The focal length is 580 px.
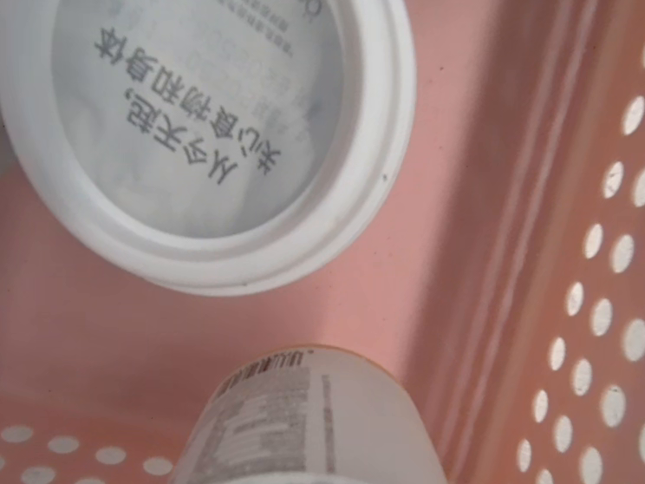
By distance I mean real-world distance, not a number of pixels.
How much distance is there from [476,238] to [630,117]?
0.161 ft

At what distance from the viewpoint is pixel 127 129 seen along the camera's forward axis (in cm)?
10.4

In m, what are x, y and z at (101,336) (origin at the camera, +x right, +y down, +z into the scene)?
(-0.072, 0.030, 0.182)

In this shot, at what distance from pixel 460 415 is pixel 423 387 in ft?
0.05

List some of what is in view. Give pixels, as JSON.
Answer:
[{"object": "pale cup", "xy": [306, 442]}]

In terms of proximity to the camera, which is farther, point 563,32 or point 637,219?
point 563,32

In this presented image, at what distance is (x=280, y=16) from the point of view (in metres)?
0.10

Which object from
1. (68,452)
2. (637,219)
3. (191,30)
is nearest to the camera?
(191,30)

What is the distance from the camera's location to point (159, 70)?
0.10 meters

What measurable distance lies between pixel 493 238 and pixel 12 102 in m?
0.14

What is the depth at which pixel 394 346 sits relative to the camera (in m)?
0.19

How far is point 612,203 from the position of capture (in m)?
0.15

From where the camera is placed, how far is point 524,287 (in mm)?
180

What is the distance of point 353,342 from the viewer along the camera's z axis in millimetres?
186

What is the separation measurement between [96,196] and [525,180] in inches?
4.85

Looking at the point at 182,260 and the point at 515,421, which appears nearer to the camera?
the point at 182,260

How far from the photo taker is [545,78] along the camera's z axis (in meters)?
0.17

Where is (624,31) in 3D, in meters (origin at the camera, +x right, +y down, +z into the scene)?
(0.077, -0.051, 0.162)
